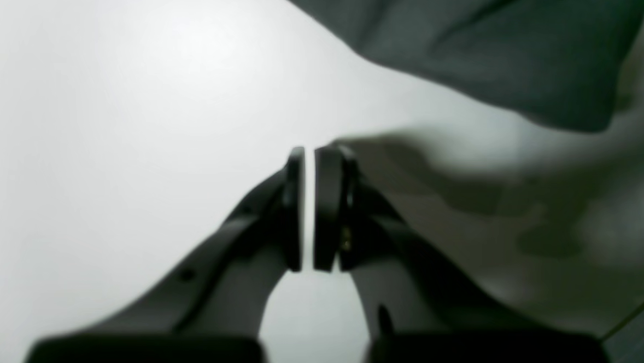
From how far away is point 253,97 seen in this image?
115 millimetres

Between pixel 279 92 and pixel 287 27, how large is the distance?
0.022 m

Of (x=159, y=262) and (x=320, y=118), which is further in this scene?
(x=159, y=262)

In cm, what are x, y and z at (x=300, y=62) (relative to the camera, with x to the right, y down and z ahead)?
(-0.8, -4.3, 10.7)

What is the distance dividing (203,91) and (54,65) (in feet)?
0.223

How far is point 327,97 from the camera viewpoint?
0.112 metres

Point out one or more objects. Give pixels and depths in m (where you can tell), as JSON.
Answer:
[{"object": "T-shirt", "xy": [509, 42]}, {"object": "bare white table", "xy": [127, 119], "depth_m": 0.129}]

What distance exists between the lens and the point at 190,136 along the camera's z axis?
127 millimetres

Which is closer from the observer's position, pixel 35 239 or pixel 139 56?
pixel 139 56

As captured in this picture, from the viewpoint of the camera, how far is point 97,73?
12.2 centimetres

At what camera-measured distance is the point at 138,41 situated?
0.371ft

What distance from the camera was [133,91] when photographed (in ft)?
0.402

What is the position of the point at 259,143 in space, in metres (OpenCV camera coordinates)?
(-0.026, -0.016, 0.123)

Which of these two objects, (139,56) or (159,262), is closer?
(139,56)

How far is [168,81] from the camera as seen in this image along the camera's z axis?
0.387 feet

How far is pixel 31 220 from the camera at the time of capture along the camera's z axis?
0.167 metres

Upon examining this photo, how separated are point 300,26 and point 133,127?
8.6 cm

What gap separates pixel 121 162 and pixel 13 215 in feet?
0.309
